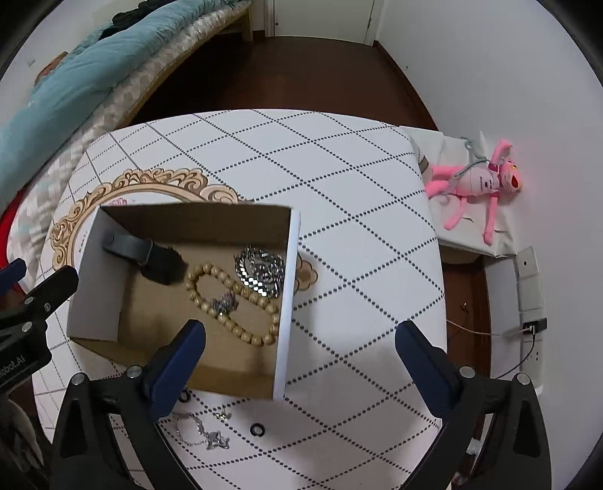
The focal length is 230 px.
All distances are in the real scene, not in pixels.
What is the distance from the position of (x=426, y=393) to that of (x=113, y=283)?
25.3 centimetres

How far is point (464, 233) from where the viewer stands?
0.515 meters

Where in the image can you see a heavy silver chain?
(260, 273)

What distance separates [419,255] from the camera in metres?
0.218

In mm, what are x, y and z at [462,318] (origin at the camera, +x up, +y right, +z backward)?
(-211, 554, -629)

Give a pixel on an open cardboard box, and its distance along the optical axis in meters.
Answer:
[286,302], 0.128 meters

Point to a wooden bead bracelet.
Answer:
[194,281]

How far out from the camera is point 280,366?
0.116 meters

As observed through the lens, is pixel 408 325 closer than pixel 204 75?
Yes

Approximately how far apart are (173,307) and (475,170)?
29.98 inches

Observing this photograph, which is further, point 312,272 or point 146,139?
point 146,139

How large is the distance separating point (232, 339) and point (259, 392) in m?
0.070

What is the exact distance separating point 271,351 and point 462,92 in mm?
1078

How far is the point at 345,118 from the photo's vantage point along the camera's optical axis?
28.2 cm

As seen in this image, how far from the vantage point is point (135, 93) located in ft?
1.206

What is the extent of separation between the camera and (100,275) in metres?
0.152

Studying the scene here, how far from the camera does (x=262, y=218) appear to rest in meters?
0.163

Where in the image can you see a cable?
(533, 342)

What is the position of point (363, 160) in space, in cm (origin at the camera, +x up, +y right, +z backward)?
(11.6, 7.7, -25.6)

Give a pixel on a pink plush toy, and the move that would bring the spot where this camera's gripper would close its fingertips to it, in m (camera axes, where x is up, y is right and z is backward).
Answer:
[478,185], offset (0.240, 0.512, -0.369)

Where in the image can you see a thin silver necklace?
[199, 434]

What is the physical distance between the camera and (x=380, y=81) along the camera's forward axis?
107.8 centimetres

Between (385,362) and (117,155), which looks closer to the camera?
(385,362)
